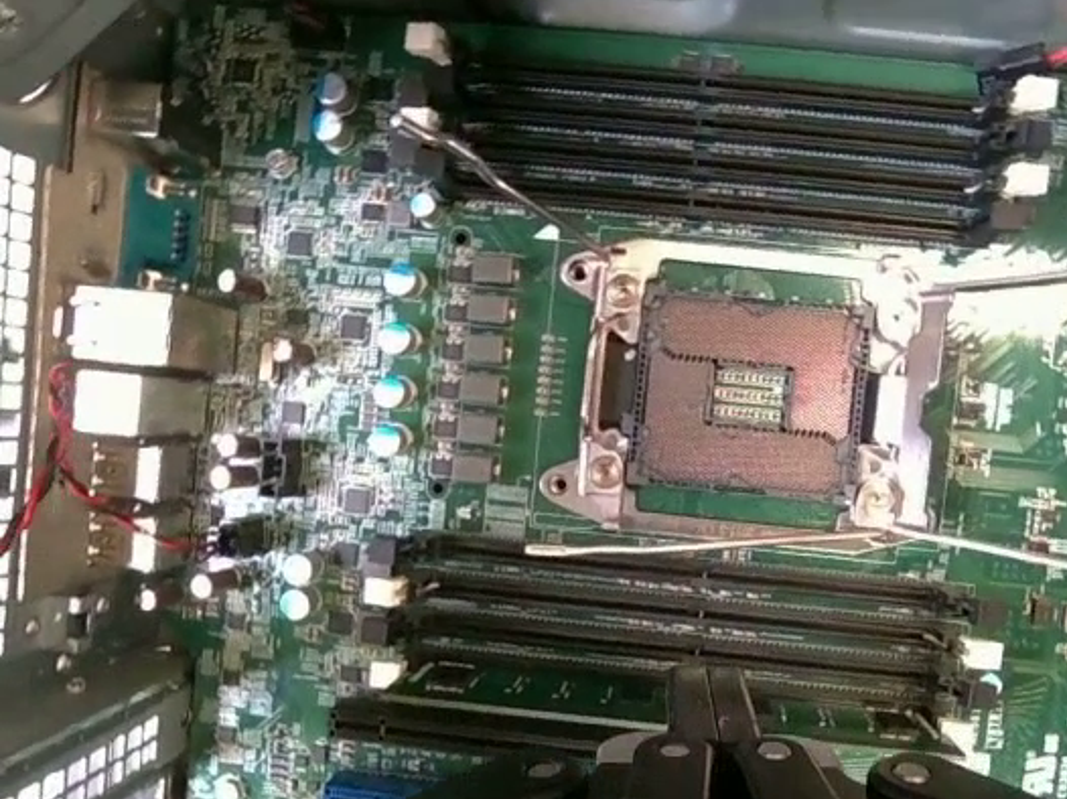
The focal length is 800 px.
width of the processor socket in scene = 5.8 cm.
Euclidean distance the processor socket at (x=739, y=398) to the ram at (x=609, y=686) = 8.2 cm.
